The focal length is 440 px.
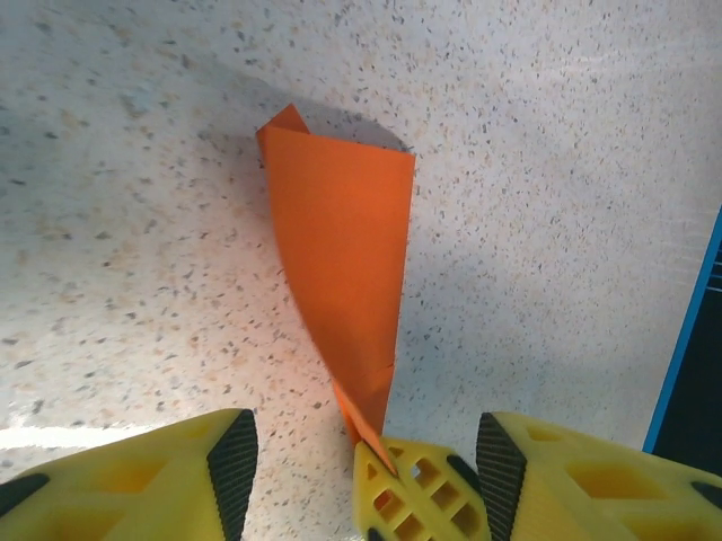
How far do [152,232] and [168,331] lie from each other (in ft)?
0.112

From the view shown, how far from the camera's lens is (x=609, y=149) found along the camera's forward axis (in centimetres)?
32.5

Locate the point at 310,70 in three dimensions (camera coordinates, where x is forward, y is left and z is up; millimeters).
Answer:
(162, 19, 74)

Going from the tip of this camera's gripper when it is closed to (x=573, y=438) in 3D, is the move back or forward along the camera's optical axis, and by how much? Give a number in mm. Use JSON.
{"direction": "back", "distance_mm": 19}

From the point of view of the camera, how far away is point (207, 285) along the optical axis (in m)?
0.154

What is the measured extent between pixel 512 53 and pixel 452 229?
0.099 meters

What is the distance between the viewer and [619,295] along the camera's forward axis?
0.399 m

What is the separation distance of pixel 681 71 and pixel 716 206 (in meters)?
0.246

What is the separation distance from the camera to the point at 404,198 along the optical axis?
20.0 cm

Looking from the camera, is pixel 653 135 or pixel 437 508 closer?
pixel 437 508

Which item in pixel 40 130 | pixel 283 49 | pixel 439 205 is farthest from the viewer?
pixel 439 205

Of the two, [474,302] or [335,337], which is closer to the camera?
[335,337]

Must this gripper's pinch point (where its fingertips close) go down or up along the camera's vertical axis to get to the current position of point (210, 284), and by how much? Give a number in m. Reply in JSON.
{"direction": "up", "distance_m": 0.029}

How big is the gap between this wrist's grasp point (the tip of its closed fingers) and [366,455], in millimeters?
106

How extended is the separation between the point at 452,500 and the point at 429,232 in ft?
0.394

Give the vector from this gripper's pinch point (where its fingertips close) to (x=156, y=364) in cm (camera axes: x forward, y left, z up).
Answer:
(5.5, 7.1, 0.2)

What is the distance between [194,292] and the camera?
0.498 ft

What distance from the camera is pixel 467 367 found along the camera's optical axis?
0.266 meters

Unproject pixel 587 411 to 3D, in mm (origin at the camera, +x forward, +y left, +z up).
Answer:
(409, -212, -133)

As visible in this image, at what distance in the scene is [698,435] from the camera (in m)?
0.584

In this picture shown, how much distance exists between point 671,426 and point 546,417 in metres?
0.392

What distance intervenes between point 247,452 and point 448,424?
0.202 metres

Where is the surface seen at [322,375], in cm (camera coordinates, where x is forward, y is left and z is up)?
(19.6, 1.7, -4.7)

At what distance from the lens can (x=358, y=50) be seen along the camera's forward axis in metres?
0.172

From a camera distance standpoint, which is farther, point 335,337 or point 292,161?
point 335,337

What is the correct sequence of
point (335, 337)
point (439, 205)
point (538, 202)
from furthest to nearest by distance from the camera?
point (538, 202) → point (439, 205) → point (335, 337)

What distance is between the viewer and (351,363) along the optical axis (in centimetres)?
20.2
